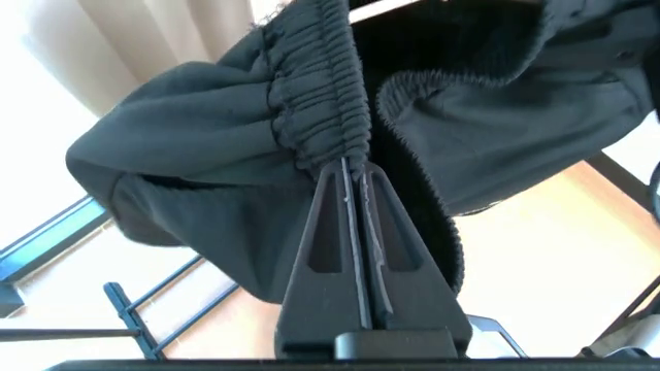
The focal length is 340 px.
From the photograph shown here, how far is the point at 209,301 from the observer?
1134 mm

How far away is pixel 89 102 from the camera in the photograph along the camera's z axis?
629 mm

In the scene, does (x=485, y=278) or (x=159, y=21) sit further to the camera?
(x=485, y=278)

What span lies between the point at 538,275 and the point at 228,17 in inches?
53.13

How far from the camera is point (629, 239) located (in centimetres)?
134.2

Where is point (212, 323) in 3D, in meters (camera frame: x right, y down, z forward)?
(-0.374, 0.451, 1.117)

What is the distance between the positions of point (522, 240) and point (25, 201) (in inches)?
67.79

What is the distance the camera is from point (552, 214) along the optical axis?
137.3cm

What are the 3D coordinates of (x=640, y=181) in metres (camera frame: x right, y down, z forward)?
(1.258, -0.022, 1.334)

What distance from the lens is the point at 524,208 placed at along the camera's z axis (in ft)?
4.535

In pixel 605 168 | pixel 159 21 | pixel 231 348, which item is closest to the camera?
pixel 159 21

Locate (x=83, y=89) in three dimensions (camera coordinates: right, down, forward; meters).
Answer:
(-0.437, -0.177, 0.604)

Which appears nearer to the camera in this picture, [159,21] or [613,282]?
[159,21]

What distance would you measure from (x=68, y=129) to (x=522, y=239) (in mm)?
1571

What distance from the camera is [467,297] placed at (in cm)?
122.4

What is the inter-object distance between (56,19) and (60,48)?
0.153 feet

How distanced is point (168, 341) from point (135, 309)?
15.7 centimetres

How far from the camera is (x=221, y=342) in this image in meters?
1.093

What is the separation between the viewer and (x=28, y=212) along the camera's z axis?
3.514ft

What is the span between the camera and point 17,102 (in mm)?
757

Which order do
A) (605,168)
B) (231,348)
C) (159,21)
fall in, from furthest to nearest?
(605,168), (231,348), (159,21)

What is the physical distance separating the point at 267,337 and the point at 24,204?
2.823ft
